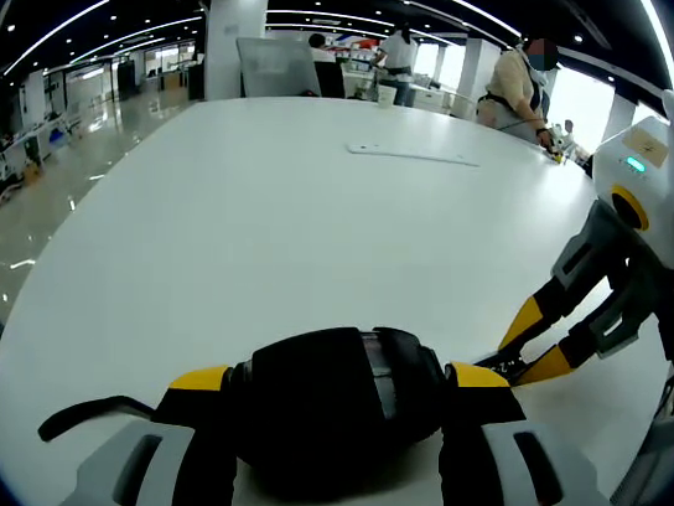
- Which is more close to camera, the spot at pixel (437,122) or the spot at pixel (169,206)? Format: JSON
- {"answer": "spot at pixel (169,206)"}
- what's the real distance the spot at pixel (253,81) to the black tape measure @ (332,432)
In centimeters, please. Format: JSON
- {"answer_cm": 110.6}
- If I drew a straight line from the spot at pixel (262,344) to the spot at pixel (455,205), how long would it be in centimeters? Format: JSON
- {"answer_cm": 30.6}
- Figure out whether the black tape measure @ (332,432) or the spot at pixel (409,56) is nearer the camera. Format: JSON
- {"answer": "black tape measure @ (332,432)"}
